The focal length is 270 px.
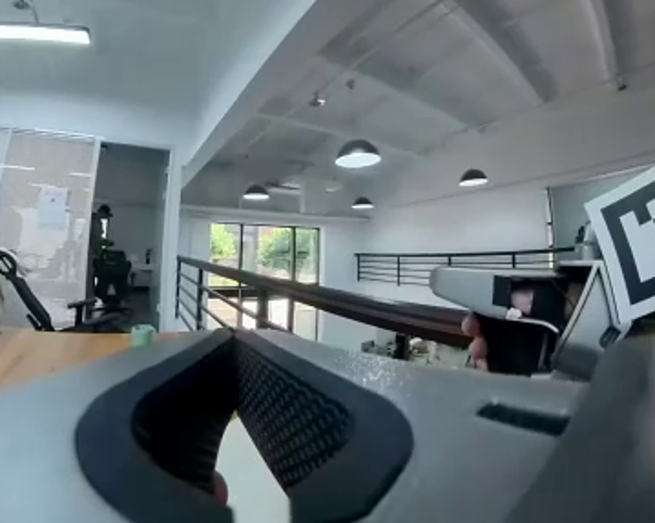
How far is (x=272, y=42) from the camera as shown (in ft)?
3.741

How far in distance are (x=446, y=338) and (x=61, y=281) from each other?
11.425 feet

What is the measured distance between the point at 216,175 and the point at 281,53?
5233 mm

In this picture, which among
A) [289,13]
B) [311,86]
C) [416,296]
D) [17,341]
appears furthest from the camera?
[416,296]

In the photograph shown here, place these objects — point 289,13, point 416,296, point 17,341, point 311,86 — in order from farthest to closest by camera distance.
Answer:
point 416,296 > point 311,86 > point 289,13 > point 17,341

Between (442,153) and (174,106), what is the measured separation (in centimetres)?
592.4

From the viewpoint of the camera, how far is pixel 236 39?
1617mm

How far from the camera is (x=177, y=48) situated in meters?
2.321

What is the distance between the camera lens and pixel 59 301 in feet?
7.134

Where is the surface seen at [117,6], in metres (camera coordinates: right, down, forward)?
(-1.947, -2.570, 1.439)

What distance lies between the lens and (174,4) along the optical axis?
1703 millimetres

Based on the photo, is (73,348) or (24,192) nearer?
(73,348)

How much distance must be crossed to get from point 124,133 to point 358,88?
134.55 inches

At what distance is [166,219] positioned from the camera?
2.839 m

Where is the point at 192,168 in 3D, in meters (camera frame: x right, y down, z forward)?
(-1.649, -1.141, 2.987)

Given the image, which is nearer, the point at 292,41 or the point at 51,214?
the point at 292,41

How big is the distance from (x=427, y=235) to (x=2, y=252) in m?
7.607

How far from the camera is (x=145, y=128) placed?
2546 millimetres

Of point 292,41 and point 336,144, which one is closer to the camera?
point 292,41

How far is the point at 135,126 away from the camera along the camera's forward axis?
247.0 centimetres

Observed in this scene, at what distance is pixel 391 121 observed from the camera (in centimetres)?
488.7

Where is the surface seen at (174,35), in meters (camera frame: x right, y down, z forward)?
(-1.604, -2.591, 2.112)

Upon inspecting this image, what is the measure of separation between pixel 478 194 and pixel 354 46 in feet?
14.724
